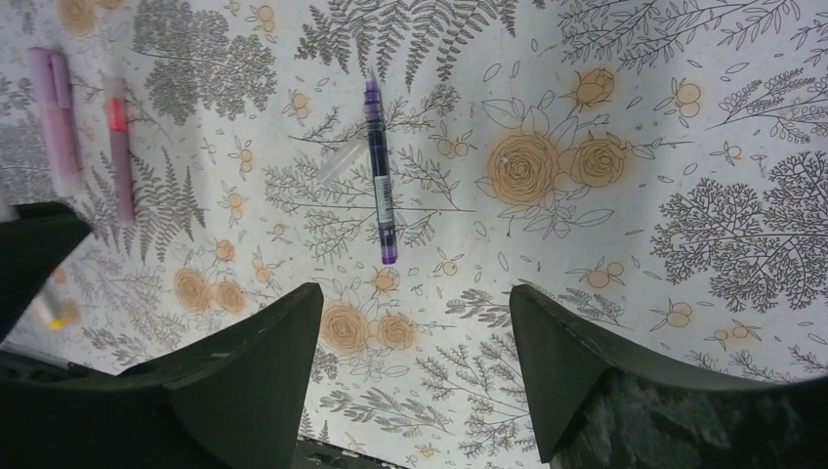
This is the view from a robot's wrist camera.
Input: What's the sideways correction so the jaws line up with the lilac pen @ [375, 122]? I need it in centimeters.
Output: The lateral shift required before the jaws line up with the lilac pen @ [375, 122] is 2.6 cm to the left.
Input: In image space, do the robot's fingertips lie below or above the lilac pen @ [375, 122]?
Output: The robot's fingertips appear below the lilac pen @ [375, 122] in the photo.
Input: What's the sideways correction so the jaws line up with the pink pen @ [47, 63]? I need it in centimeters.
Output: The lateral shift required before the jaws line up with the pink pen @ [47, 63] is 29.3 cm to the left.
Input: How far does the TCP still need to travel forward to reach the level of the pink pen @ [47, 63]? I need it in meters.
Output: In the pointing direction, the distance still to close between the jaws and the pink pen @ [47, 63] is 0.238 m.
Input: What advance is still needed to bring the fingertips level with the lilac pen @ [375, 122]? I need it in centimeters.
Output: Projected onto the approach axis, the distance from the fingertips to the lilac pen @ [375, 122] comes to 14.0 cm.
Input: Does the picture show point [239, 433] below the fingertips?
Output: Yes.
